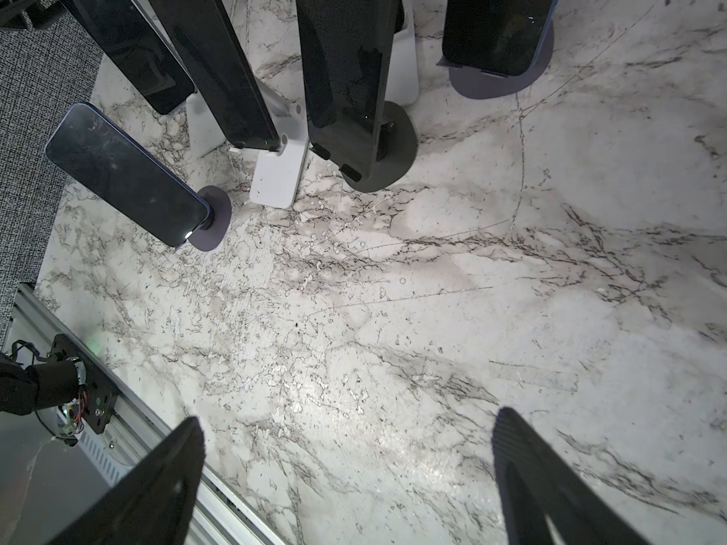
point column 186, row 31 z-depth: 22.7 cm
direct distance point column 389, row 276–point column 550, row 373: 14.3 cm
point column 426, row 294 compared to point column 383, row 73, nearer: point column 383, row 73
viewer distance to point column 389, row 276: 30.0 cm
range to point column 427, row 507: 27.2 cm
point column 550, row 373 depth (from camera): 25.1 cm
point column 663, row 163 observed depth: 23.9 cm
